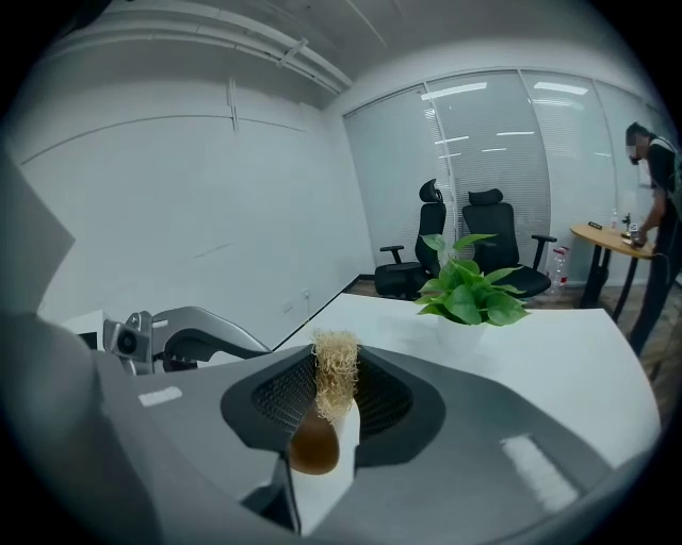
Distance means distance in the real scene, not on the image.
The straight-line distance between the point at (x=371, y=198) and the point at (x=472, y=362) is 2027 millimeters.
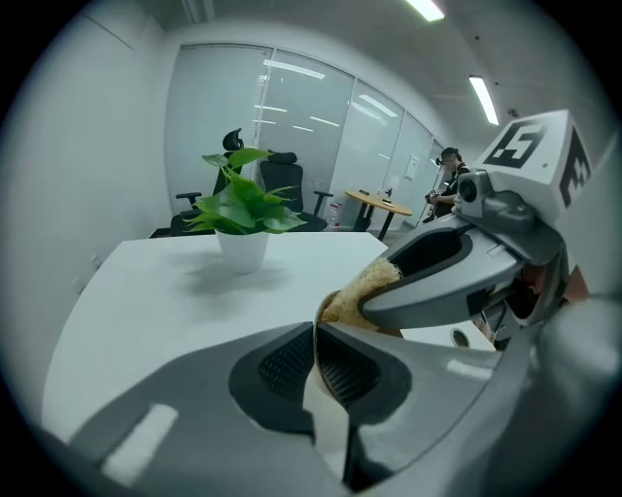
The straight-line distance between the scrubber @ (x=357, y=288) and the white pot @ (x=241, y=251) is 209 millimeters.
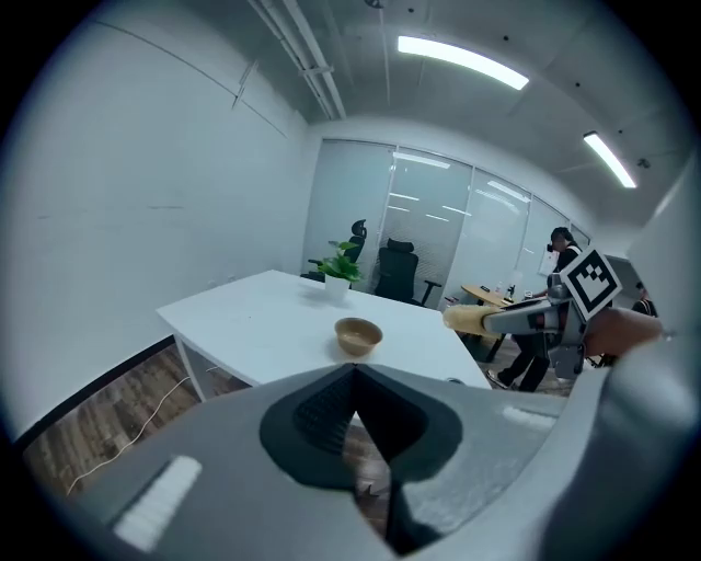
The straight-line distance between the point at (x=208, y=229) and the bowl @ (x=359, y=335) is 1528 millimeters.
